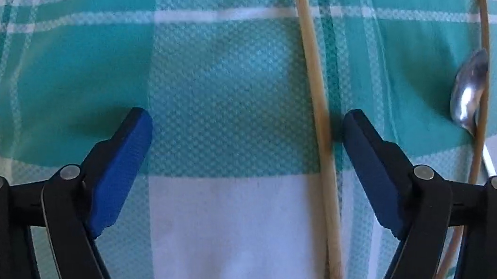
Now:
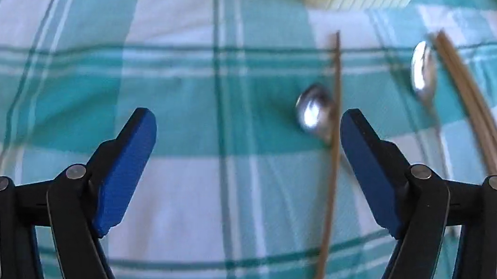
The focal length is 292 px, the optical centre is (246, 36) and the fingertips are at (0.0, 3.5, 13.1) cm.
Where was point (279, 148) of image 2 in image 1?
[418, 145]
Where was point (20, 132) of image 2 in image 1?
[3, 127]
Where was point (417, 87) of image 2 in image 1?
out of view
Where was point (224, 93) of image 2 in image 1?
[339, 50]
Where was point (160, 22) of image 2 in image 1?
out of view
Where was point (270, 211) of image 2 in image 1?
[388, 246]
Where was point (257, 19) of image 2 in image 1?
out of view
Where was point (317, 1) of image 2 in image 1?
out of view
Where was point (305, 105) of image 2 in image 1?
[466, 80]
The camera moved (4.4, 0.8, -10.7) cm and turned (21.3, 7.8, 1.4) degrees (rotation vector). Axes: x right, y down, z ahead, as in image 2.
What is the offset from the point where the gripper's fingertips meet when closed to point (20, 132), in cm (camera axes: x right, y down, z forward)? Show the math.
In image 1: (3, 127)
Lens distortion: large, but it has little effect on this depth
With the camera's turn undone = (3, 127) rotated by (-21.3, -7.8, -1.4) degrees = (-147, 310)
Disparity in y = 310 - 132 = 178 px
Pixels from centre = 310 - 36 = 274 px
Depth = (focal length * move down - pixels from centre * move ahead) / disparity = (292 * 0.8 - 274 * (-10.7)) / 178 = (233.6 - (-2931.8)) / 178 = 3165.4 / 178 = 17.8 cm
Right of the camera: about -18.8 cm
Down from the camera: about 8.0 cm
From the fingertips = (right, down, depth) - fingertips = (-18.8, 8.0, 17.8) - (0.0, 3.5, 13.1) = (-18.8, 4.5, 4.7) cm
Between the fingers? no
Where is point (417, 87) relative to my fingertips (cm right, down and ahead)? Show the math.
In image 1: out of view, so can't triangulate
Estimated depth: about 25.0 cm
Right of the camera: about 17.0 cm
Down from the camera: about 5.1 cm
From the fingertips = (right, down, depth) - fingertips = (17.0, 5.1, 25.0) - (0.0, 3.5, 13.1) = (17.0, 1.6, 11.9) cm
Between the fingers? no
